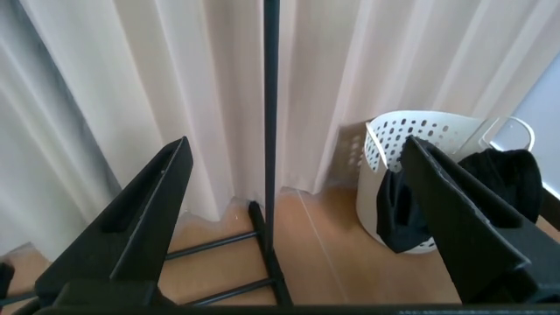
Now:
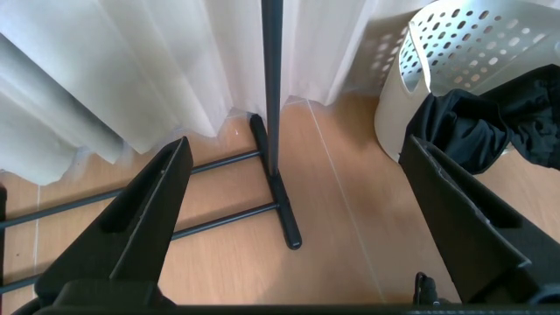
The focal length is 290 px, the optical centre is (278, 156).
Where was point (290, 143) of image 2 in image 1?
[284, 226]
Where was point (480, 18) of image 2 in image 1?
[422, 125]
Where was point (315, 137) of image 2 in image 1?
[305, 221]
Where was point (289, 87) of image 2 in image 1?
[281, 179]
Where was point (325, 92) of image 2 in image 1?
[311, 182]
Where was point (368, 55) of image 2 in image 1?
[344, 153]
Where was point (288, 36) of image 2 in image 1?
[280, 136]
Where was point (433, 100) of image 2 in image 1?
[391, 174]
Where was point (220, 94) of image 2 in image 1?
[225, 182]
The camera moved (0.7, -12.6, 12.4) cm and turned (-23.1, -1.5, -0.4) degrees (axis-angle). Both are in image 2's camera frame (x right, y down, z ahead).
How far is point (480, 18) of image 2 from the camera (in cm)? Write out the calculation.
Same point in image 1: (422, 125)
Lens distortion: small
With the camera's turn undone = (422, 125) rotated by (23.1, 1.5, 0.4) degrees = (453, -6)
Shift in x = 453 - 480 = -27 px
Pixels from centre = 453 - 278 = 175 px
Depth = (focal length · move right - pixels from centre · move ahead) / shift = (290 · 0.7 - 175 · 12.4) / (-27) = (203 - 2170) / (-27) = -1967 / (-27) = 72.9 cm
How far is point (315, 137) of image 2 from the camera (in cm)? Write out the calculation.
Same point in image 1: (305, 221)
Lens distortion: small
With the camera's turn undone = (305, 221) rotated by (23.1, 1.5, 0.4) degrees = (312, 103)
Shift in y = 103 - 137 = -34 px
Pixels from centre = 103 - 156 = -53 px
Depth = (focal length · move down - pixels from centre · move ahead) / shift = (290 · (-12.6) - (-53) · 12.4) / (-34) = (-3654 - (-657.2)) / (-34) = -2996.8 / (-34) = 88.1 cm
